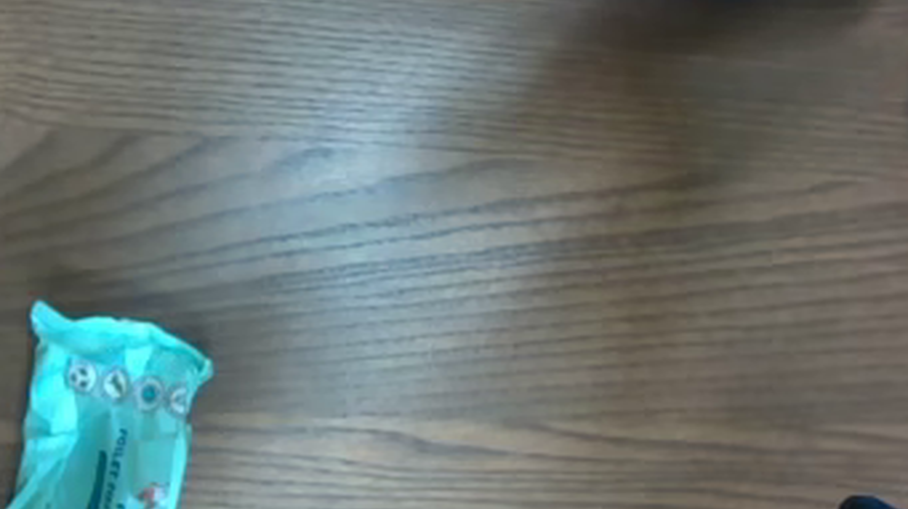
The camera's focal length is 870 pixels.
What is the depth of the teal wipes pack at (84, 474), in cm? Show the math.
True span ≈ 6.6 cm
Edges: (21, 461), (180, 494)
Span in pixels = sqrt((180 - 21)^2 + (494 - 461)^2) = 162 px
Distance = focal length * true span / span in pixels = 870 * 6.6 / 162 = 35.4 cm
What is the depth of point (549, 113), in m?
0.401
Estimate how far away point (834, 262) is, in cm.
42.3
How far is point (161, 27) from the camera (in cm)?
37.4
